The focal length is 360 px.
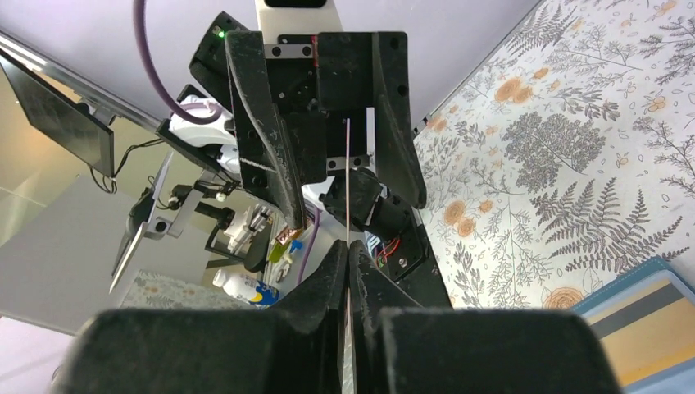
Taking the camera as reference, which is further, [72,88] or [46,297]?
[46,297]

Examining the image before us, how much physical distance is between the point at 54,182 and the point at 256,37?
298.5cm

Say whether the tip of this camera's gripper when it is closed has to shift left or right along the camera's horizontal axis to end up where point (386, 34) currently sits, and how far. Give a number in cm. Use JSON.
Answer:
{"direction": "right", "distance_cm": 2.4}

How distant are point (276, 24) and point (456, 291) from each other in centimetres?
36.3

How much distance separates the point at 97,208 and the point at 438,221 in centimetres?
227.9

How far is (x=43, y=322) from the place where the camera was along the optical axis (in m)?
1.749

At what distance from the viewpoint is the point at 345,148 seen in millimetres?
266

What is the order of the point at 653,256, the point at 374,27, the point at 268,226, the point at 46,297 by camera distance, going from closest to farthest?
the point at 653,256
the point at 374,27
the point at 268,226
the point at 46,297

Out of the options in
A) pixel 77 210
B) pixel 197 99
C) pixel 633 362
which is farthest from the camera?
pixel 77 210

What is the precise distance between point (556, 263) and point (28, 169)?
3.152m

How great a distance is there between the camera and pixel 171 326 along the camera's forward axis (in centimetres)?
3.3

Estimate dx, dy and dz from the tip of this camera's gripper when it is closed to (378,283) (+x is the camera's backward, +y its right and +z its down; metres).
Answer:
(0.057, 0.008, 0.003)

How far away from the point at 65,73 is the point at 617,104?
3.093 ft

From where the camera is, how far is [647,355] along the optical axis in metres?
0.257

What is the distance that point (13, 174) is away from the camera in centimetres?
240.0

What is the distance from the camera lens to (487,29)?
0.716 meters

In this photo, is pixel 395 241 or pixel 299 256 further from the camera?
pixel 299 256

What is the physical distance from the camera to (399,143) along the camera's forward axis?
20.9 cm

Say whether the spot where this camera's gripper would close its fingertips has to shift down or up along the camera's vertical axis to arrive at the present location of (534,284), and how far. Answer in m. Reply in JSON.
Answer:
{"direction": "down", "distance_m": 0.068}

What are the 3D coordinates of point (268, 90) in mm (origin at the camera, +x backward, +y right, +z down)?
(-200, -47, -62)

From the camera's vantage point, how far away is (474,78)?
0.660 m

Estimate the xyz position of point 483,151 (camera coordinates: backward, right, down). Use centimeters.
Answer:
(-53.9, 20.2, -7.5)

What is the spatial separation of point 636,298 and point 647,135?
0.170 metres

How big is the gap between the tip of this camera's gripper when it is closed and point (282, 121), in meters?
0.085

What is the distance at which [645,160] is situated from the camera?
33.6 centimetres

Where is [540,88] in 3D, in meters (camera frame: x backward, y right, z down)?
(-0.501, 0.270, -0.161)

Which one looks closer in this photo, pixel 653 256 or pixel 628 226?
pixel 653 256
